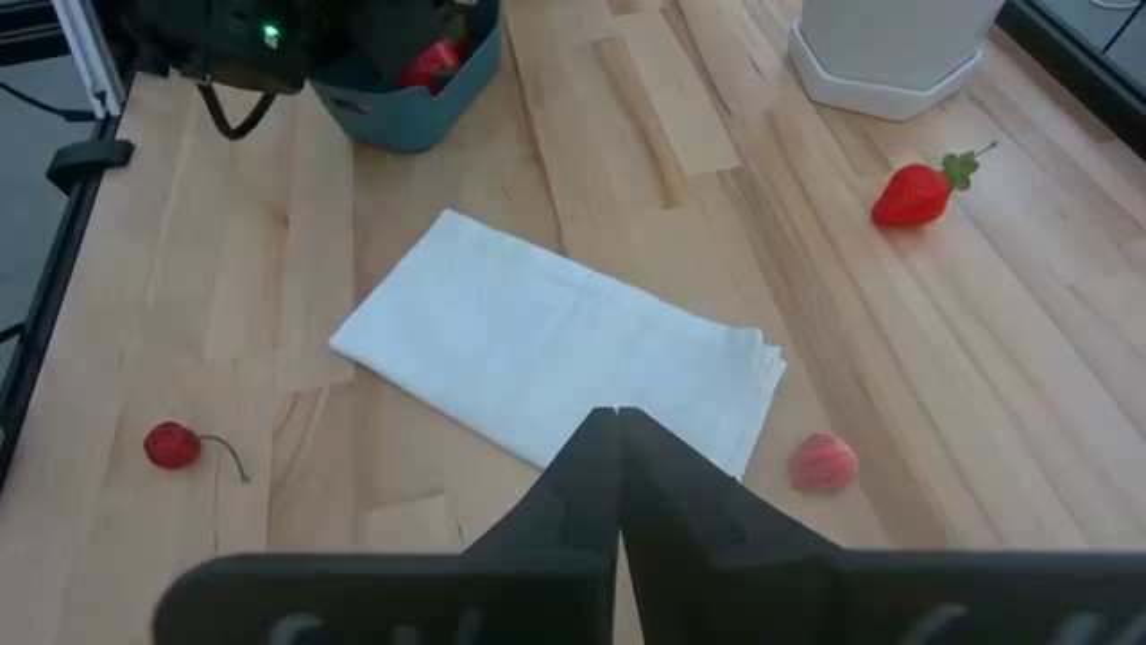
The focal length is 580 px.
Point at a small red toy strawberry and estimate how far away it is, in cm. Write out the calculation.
Position in the image: (921, 187)
Endpoints: (930, 166), (943, 213)
Size in pixels = √((943 − 930)² + (213 − 166)²) = 49 px
Physical size ≈ 2.9 cm
Depth = focal length × physical size / size in pixels = 580 × 2.9 / 49 = 34.3 cm
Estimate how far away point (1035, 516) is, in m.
0.272
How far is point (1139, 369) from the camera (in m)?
0.307
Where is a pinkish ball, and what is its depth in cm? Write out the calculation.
Position in the image: (826, 463)
Endpoints: (788, 464), (856, 464)
Size in pixels = 856 − 788 = 68 px
Physical size ≈ 3.1 cm
Depth = focal length × physical size / size in pixels = 580 × 3.1 / 68 = 26.4 cm
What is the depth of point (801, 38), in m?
0.437
